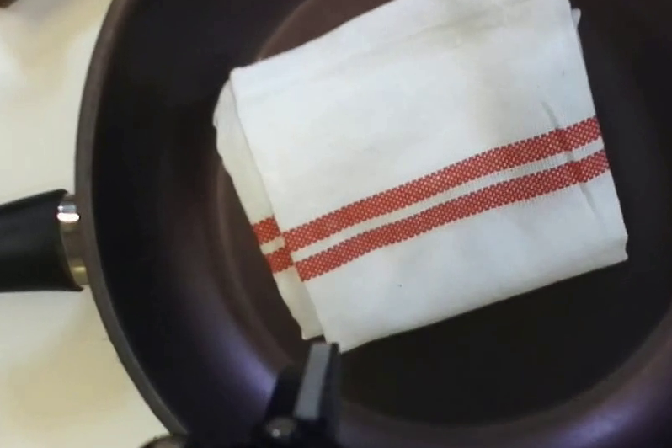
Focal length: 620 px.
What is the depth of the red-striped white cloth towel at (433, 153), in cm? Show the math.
Real size: about 15.1 cm
Edge pixels: (247, 214), (592, 103)
Size in the image = sqrt((592 - 247)^2 + (214 - 103)^2) = 362 px
Depth = focal length * real size / size in the image = 620 * 15.1 / 362 = 25.9 cm
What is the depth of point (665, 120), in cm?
27.9
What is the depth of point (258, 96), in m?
0.257
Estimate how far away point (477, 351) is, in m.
0.309
